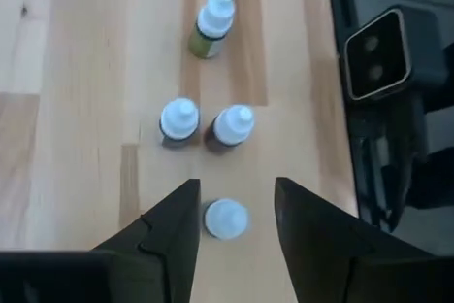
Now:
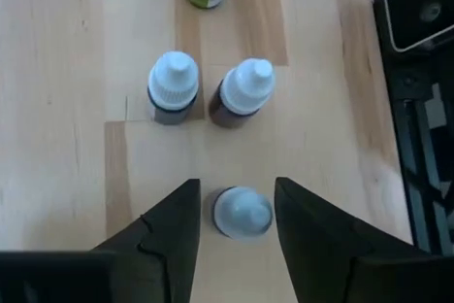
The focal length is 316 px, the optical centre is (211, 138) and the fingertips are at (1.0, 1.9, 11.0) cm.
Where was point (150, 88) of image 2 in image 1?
[162, 123]
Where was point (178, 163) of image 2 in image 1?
[178, 178]
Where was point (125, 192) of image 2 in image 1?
[135, 201]
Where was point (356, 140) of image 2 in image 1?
[319, 167]
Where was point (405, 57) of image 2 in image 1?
[360, 104]
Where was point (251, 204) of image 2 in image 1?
[236, 212]
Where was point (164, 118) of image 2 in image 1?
[169, 144]
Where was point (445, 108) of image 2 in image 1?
[389, 145]
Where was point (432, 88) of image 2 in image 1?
[380, 128]
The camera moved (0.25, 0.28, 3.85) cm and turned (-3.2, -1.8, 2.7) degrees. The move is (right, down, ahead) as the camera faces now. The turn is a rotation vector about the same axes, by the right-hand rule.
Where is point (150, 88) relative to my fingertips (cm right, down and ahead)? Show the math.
In image 1: (162, 123)
Lens distortion: small
With the camera's turn undone = (162, 123) rotated by (3.2, 1.8, -2.7) degrees = (171, 107)
Disparity in x = 171 - 150 = 21 px
Pixels from centre = 171 - 211 = -40 px
Depth = (focal length * move right - pixels from centre * move ahead) / disparity = (316 * 0.25 - (-40) * 3.85) / 21 = (79 - (-154)) / 21 = 233 / 21 = 11.1 cm
Right of the camera = (x - centre x) * depth / focal length = (150 - 211) * 11.1 / 316 = -2.1 cm
Down from the camera = (y - centre y) * depth / focal length = (88 - 138) * 11.1 / 316 = -1.8 cm
Offset = (right, down, depth) - fingertips = (-2.1, -1.8, 11.1) - (1.0, 1.9, 11.0) = (-3.1, -3.7, 0.1) cm
Would closing now pinch that exact spot? no
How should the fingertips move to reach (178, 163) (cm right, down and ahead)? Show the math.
In image 1: (178, 178)
Lens distortion: small
With the camera's turn undone = (178, 178) rotated by (3.2, 1.8, -2.7) degrees = (190, 161)
Disparity in x = 190 - 178 = 12 px
Pixels from centre = 190 - 211 = -21 px
Depth = (focal length * move right - pixels from centre * move ahead) / disparity = (316 * 0.25 - (-21) * 3.85) / 12 = (79 - (-80.85)) / 12 = 159.85 / 12 = 13.3 cm
Right of the camera = (x - centre x) * depth / focal length = (178 - 211) * 13.3 / 316 = -1.4 cm
Down from the camera = (y - centre y) * depth / focal length = (163 - 138) * 13.3 / 316 = 1.1 cm
Offset = (right, down, depth) - fingertips = (-1.4, 1.1, 13.3) - (1.0, 1.9, 11.0) = (-2.4, -0.8, 2.3) cm
Would closing now pinch that exact spot? no
